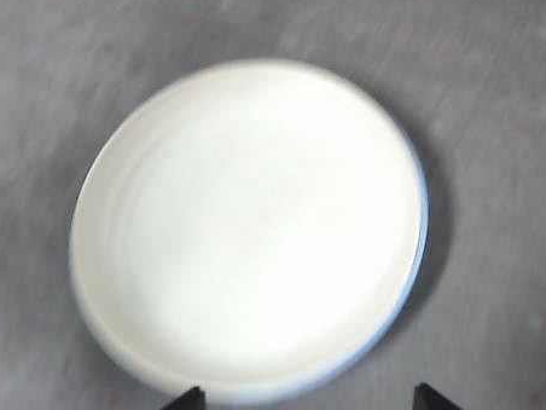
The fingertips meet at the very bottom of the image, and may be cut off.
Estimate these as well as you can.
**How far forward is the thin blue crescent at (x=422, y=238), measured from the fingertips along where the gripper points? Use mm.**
160 mm

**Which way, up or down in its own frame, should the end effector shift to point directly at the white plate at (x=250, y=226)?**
down

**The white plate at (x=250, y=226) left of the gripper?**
yes

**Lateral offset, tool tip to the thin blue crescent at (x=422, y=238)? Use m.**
0.058 m right

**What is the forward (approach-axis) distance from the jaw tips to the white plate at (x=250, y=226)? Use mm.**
217 mm

